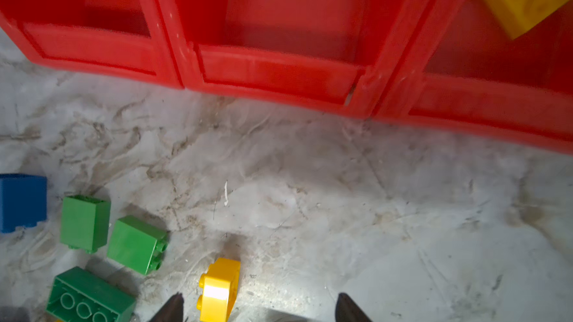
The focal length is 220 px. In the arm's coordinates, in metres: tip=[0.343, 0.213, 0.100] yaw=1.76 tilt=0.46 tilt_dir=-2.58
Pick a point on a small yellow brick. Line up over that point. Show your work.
Small yellow brick: pixel (219, 292)
Spot straight below the gripper: (276, 244)
Offset right in the picture ≈ -0.036 m
Offset up in the picture ≈ -0.025 m
Picture right, in the arm's axes = (cos(yaw), sin(yaw)) = (cos(1.76), sin(1.76)) = (-0.188, 0.982)
Picture up, in the arm's axes = (-sin(yaw), cos(yaw)) = (-0.982, -0.188)
Move = offset right × picture right + offset up × picture up = -0.036 × (-0.188, 0.982) + (-0.025) × (-0.982, -0.188) = (0.031, -0.031) m
Target = tip + move = (0.343, 0.213) + (0.031, -0.031) = (0.374, 0.182) m
Distance to move = √(0.031² + (-0.031)²) = 0.044 m
Lined up before moving (within 0.02 m)? 0.044 ≥ 0.02, so no
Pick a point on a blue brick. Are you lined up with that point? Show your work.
Blue brick: pixel (8, 202)
Spot straight below the gripper: (276, 244)
Offset right in the picture ≈ -0.213 m
Offset up in the picture ≈ 0.033 m
Picture right, in the arm's axes = (cos(yaw), sin(yaw)) = (cos(1.76), sin(1.76)) = (-0.188, 0.982)
Picture up, in the arm's axes = (-sin(yaw), cos(yaw)) = (-0.982, -0.188)
Move = offset right × picture right + offset up × picture up = -0.213 × (-0.188, 0.982) + 0.033 × (-0.982, -0.188) = (0.008, -0.215) m
Target = tip + move = (0.343, 0.213) + (0.008, -0.215) = (0.351, -0.002) m
Distance to move = √(0.008² + (-0.215)²) = 0.215 m
Lined up (within 0.02 m)? 0.215 ≥ 0.02, so no
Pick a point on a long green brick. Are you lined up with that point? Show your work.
Long green brick: pixel (90, 305)
Spot straight below the gripper: (276, 244)
Offset right in the picture ≈ -0.153 m
Offset up in the picture ≈ -0.049 m
Picture right, in the arm's axes = (cos(yaw), sin(yaw)) = (cos(1.76), sin(1.76)) = (-0.188, 0.982)
Picture up, in the arm's axes = (-sin(yaw), cos(yaw)) = (-0.982, -0.188)
Move = offset right × picture right + offset up × picture up = -0.153 × (-0.188, 0.982) + (-0.049) × (-0.982, -0.188) = (0.077, -0.141) m
Target = tip + move = (0.343, 0.213) + (0.077, -0.141) = (0.420, 0.072) m
Distance to move = √(0.077² + (-0.141)²) = 0.161 m
Lined up (within 0.02 m)? 0.161 ≥ 0.02, so no
